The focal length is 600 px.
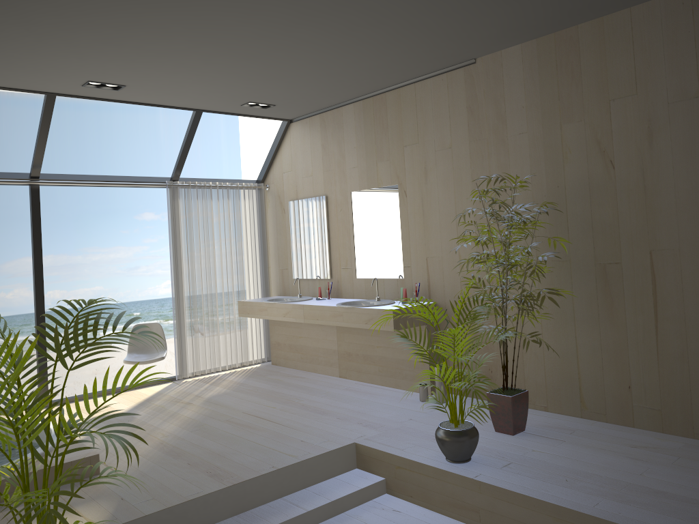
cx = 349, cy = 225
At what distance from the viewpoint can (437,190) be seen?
5198 mm

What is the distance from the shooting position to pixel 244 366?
6913mm

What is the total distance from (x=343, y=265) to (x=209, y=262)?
59.3 inches

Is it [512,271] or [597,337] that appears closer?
[597,337]

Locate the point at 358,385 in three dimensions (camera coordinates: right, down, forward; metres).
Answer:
(0.09, 1.50, 5.64)

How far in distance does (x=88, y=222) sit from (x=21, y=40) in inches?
492

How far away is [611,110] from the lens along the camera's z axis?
159 inches

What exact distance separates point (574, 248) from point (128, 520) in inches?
128

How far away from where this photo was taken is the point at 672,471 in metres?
3.25

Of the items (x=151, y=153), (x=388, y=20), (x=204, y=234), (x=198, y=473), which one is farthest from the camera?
(x=151, y=153)

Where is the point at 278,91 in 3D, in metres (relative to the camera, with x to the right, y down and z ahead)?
(-0.64, -1.23, 5.50)

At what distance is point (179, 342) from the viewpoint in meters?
6.29

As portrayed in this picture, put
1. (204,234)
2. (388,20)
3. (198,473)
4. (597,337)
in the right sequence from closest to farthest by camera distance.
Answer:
(198,473), (388,20), (597,337), (204,234)

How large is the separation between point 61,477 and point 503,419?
282cm

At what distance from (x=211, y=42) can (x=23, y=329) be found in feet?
42.9

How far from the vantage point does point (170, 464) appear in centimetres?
382

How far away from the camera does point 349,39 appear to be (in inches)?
167

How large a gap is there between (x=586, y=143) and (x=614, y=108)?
0.30 meters

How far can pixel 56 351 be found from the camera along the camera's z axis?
227 cm

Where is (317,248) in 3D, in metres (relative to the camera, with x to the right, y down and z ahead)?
(-0.34, 0.24, 6.43)

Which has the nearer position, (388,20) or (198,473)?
(198,473)

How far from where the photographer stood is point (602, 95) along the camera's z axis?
4.10 metres

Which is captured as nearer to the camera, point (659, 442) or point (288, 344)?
point (659, 442)
